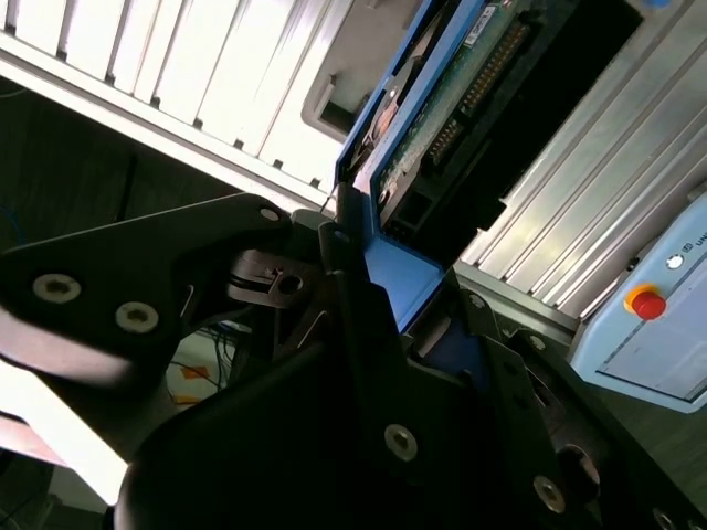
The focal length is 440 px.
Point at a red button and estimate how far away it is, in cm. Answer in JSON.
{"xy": [649, 304], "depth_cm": 44.1}
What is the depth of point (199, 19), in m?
0.354
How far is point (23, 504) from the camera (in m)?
1.641
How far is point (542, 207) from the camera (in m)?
0.447
